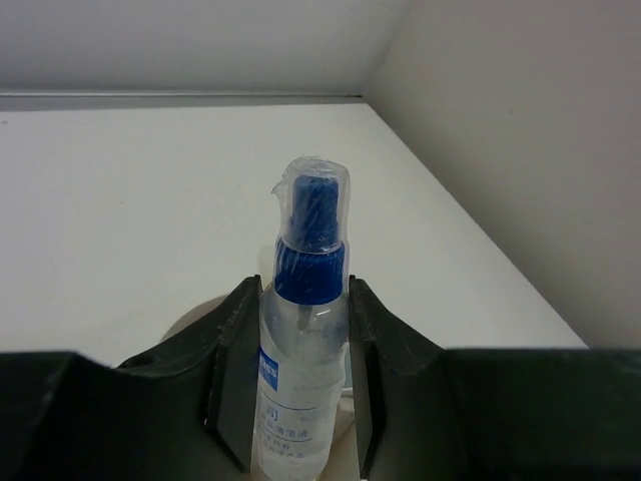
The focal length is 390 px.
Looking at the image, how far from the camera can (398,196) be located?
2.033 feet

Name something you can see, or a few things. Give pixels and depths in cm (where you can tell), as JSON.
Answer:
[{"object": "clear bottle", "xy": [300, 371]}, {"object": "blue spray cap", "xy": [308, 241], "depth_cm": 11.6}]

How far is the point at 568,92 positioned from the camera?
0.598 metres

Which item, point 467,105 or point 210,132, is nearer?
point 210,132

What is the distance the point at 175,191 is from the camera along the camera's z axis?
1.386 feet

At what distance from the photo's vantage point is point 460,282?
1.818 ft

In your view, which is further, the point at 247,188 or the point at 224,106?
the point at 224,106

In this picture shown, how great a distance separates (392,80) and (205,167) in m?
0.508

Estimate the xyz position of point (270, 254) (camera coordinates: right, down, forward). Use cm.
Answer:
(-5.8, 1.4, 42.9)

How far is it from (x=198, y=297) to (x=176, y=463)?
1.005 feet

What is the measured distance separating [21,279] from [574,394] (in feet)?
1.215

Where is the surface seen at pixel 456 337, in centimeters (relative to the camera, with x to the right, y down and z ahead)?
(16.2, 11.8, 48.0)

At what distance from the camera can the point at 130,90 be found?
51.0cm

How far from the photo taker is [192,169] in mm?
454

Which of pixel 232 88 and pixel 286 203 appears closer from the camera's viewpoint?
pixel 286 203

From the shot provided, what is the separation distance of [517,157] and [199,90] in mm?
535

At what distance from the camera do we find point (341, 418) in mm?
260

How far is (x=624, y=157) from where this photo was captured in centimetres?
57.1
